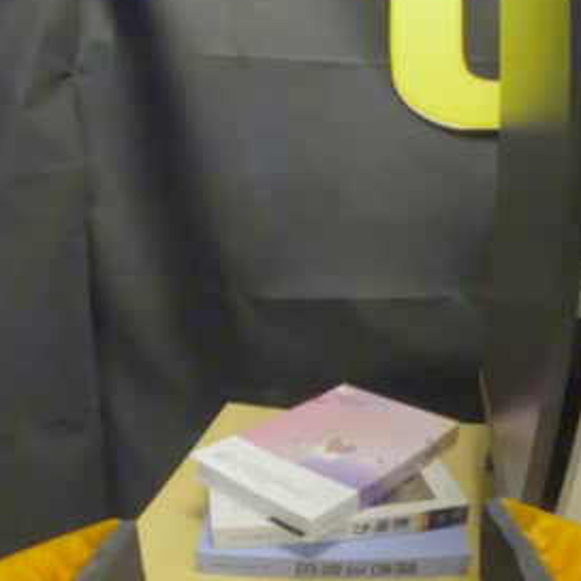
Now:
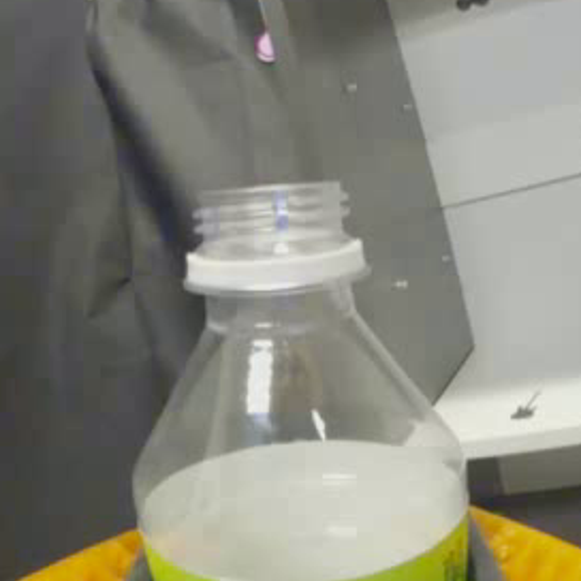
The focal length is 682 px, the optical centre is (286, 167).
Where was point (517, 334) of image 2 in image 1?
hidden
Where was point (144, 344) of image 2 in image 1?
[77, 151]
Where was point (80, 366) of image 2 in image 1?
out of view
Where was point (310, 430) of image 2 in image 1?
moved
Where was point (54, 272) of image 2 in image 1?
out of view
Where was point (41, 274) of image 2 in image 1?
out of view
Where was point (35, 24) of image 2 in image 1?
out of view
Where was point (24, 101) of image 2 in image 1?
out of view
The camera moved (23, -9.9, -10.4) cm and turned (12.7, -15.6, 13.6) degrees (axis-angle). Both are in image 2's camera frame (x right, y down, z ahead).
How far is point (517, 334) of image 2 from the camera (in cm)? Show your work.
Match in image 1: hidden, so can't triangulate
Estimated depth ~ 68.8 cm
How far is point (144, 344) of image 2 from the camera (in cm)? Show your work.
Match in image 1: (77, 151)
Lens distortion: too large to triangulate
Estimated depth ~ 118.5 cm
